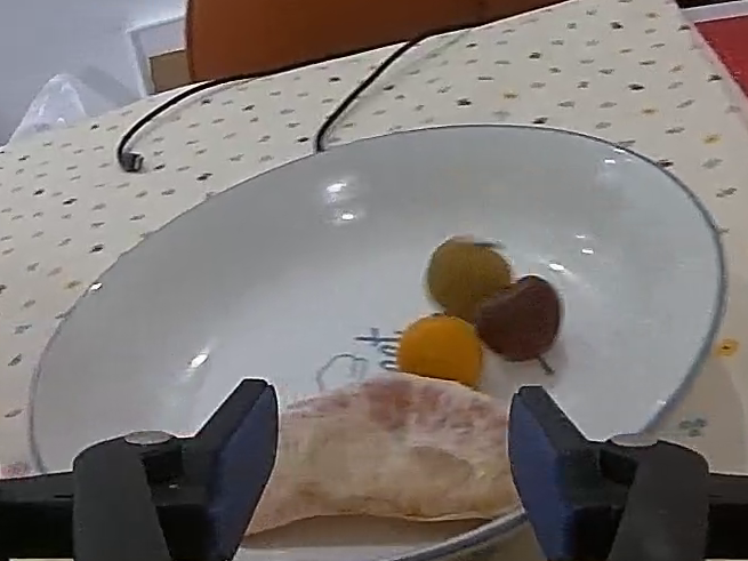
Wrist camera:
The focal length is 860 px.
In the depth comparison of the small brown fruit seen at (520, 321) and the plate, the closer one is the small brown fruit.
The real-world width of the small brown fruit seen at (520, 321) is close to 2.5 cm.
